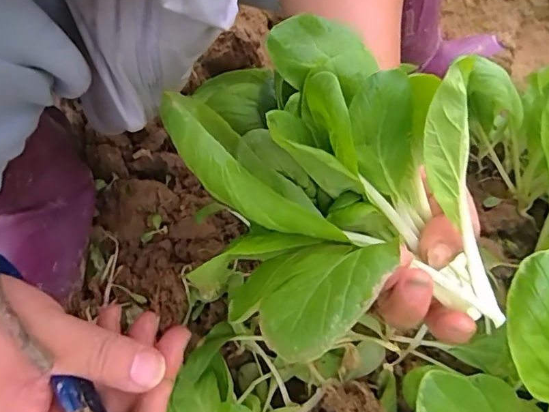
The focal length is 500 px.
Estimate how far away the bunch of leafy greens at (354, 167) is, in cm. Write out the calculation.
Edges: (309, 15), (309, 362)
Physical size ≈ 14.4 cm
Size in the image = 362 - 15 = 347 px
Distance from the camera = focal length · physical size / size in the image = 500 · 14.4 / 347 = 20.7 cm
